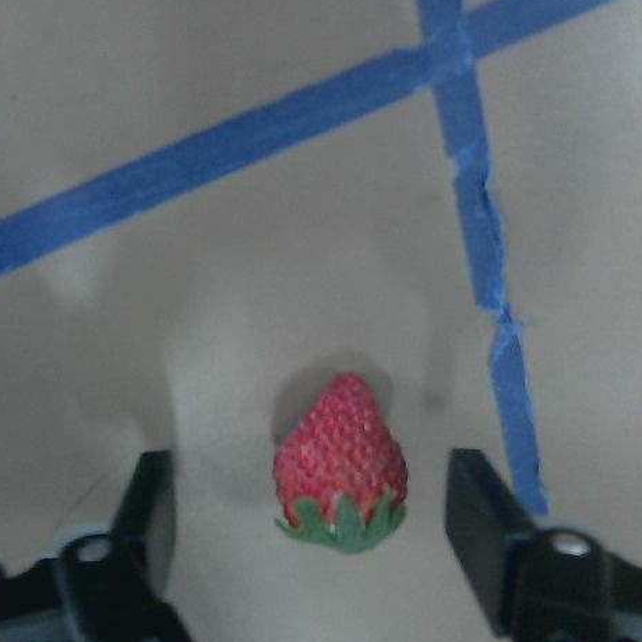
Query: sideways and vertical correction to aim the gripper at the strawberry? Answer in millimetres.
Result: 5 mm to the right, then 11 mm up
Query: Where along the depth axis is the strawberry, counting from the camera?
(a) 37 mm
(b) 141 mm
(c) 72 mm
Result: b
